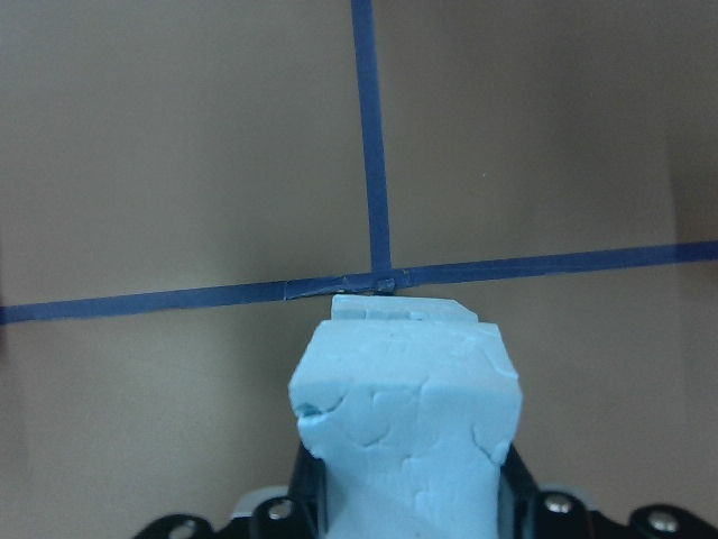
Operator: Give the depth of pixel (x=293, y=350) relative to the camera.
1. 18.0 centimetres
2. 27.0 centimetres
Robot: 2. 27.0 centimetres
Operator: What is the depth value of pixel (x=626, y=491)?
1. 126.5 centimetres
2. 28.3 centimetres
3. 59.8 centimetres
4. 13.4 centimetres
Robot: 2. 28.3 centimetres
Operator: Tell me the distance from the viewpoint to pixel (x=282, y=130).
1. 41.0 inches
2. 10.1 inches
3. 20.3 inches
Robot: 2. 10.1 inches
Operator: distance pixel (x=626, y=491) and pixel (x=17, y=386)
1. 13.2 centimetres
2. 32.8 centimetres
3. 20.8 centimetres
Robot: 2. 32.8 centimetres
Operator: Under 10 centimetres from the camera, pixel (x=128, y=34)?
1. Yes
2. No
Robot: 2. No
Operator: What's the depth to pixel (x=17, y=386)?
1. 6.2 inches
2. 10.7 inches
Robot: 2. 10.7 inches
